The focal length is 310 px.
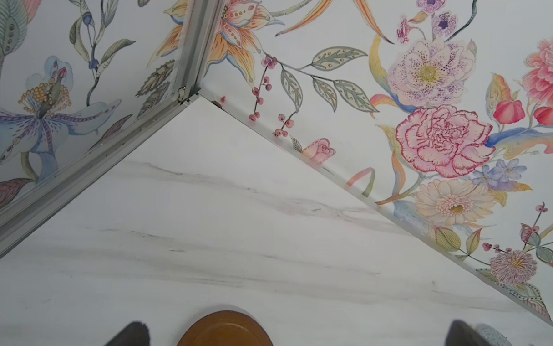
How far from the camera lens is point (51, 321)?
0.28 metres

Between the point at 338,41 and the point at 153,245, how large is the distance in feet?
1.25

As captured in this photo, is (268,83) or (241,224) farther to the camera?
(268,83)

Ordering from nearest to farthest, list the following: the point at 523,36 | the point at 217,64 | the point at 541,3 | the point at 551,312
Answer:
the point at 541,3, the point at 523,36, the point at 217,64, the point at 551,312

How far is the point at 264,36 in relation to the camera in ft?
1.69

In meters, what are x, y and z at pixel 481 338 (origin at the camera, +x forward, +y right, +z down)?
(0.080, 0.056, 0.042)

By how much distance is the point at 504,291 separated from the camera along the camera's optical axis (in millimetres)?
612

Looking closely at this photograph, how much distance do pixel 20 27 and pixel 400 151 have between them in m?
0.53

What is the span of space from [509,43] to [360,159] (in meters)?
0.28

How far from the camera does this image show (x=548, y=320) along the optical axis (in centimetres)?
62.4

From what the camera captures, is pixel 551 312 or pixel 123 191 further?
pixel 551 312

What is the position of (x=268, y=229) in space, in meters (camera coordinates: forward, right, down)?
(0.439, -0.010, 0.073)

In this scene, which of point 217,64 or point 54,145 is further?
point 217,64

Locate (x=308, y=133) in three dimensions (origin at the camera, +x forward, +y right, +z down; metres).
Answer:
(0.586, 0.064, -0.071)

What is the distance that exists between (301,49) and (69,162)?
1.226 feet

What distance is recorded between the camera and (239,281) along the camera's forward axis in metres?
0.37

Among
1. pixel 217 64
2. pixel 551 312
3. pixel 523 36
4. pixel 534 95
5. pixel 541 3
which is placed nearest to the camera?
pixel 541 3

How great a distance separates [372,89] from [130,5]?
0.36 meters

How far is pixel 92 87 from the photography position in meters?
0.39

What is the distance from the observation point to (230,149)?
0.51 meters

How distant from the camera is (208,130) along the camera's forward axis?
514mm

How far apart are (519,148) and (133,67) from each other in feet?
2.01

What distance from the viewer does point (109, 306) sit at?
30.7 centimetres
